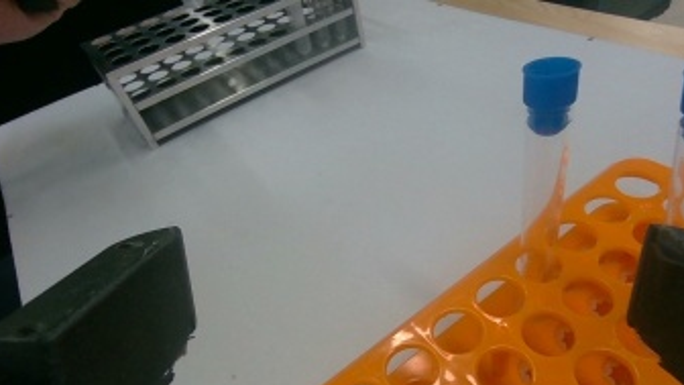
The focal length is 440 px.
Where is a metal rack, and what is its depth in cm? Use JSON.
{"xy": [200, 56], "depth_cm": 40.3}
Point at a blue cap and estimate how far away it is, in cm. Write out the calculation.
Pixel: (550, 74)
Opposite edges: (551, 58), (551, 135)
Size in pixels = 135 - 58 = 77 px
True size ≈ 2.3 cm
Distance = focal length × true size / size in pixels = 440 × 2.3 / 77 = 13.1 cm
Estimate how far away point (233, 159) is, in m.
0.363
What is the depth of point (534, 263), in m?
0.173
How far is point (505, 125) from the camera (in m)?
0.332
